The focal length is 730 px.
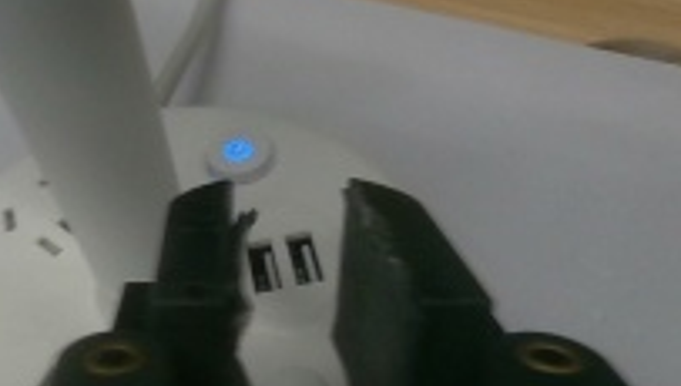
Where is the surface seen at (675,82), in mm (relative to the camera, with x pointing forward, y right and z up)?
(235, 97, 33)

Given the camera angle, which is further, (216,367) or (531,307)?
(531,307)

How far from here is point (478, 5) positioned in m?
0.30

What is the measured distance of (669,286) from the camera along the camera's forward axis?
0.607 feet

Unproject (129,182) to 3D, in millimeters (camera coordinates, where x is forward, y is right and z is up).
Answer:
(113, -34, 2)

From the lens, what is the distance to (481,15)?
297 mm

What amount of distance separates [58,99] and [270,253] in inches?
2.60

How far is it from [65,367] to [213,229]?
0.03m

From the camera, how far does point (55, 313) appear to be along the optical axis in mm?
141

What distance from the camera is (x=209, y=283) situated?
0.261 feet

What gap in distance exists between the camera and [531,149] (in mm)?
216

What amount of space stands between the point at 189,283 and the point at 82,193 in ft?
0.14

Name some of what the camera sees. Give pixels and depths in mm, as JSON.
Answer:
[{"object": "small blue-lit button", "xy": [239, 156], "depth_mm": 169}, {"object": "white stem", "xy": [25, 21], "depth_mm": 87}]

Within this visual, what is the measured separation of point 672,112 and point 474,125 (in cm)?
5.5

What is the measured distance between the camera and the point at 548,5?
300mm

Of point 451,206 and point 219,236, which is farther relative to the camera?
point 451,206

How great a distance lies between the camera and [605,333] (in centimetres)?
17.6

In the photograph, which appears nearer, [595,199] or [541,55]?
[595,199]
